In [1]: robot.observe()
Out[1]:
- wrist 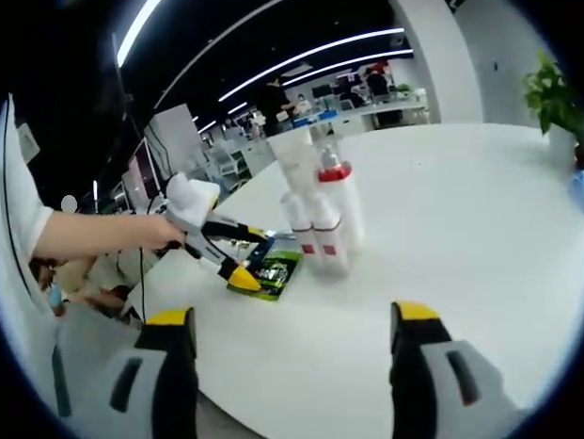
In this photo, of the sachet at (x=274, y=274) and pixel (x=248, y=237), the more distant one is pixel (x=248, y=237).
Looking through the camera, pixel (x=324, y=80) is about 4.13 m away.
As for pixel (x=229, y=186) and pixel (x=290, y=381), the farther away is pixel (x=229, y=186).
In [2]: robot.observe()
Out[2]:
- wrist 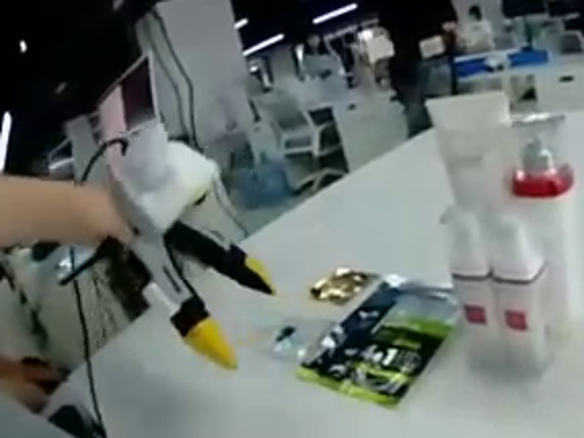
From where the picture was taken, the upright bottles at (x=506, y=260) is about 0.23 m away.
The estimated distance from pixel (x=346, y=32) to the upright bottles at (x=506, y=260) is 4.94 m.
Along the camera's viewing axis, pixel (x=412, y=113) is 2.52 m out.
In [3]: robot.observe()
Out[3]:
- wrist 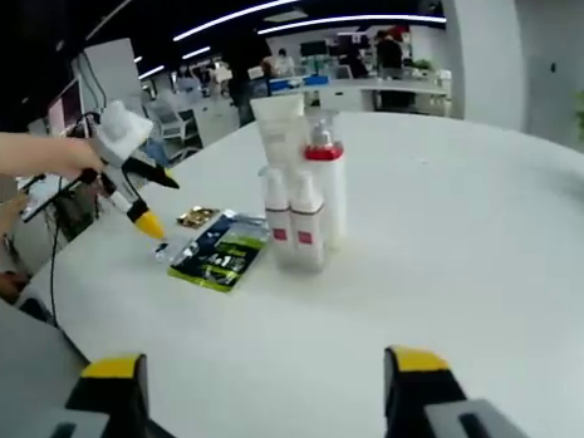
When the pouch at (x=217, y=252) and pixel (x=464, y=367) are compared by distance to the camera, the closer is pixel (x=464, y=367).
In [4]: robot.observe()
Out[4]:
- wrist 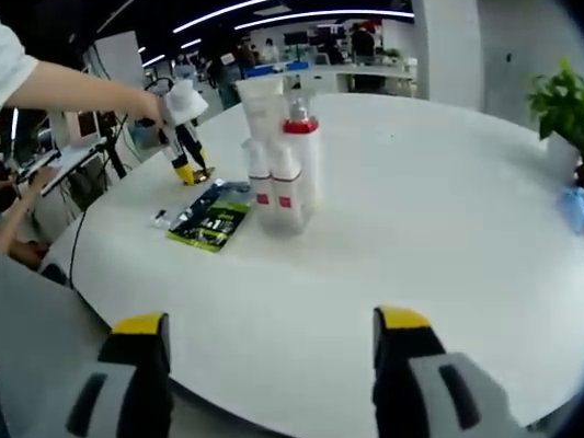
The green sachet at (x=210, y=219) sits 0.33 m from the camera.
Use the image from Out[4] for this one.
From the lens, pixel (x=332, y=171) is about 0.40 m away.
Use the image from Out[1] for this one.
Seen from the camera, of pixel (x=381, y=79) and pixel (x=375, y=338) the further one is pixel (x=381, y=79).
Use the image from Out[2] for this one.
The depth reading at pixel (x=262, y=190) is 3.88 m.
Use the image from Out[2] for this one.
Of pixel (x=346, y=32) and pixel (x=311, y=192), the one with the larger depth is pixel (x=346, y=32).
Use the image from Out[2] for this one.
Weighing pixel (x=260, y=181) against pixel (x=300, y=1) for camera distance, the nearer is pixel (x=260, y=181).
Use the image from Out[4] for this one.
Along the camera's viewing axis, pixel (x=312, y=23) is 3.63 m out.
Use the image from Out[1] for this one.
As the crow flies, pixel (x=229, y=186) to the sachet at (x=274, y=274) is 3.58 m.
